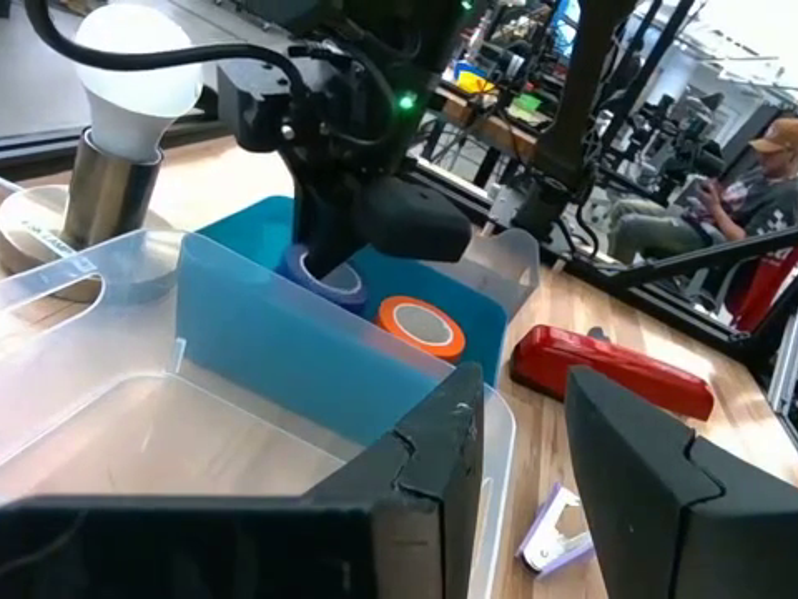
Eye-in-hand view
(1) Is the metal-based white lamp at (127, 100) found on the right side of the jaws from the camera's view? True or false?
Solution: false
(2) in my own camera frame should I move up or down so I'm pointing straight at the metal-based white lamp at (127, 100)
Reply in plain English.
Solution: Up, in the image.
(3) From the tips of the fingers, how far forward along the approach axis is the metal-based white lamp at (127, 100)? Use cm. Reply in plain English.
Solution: Estimated 19.7 cm.
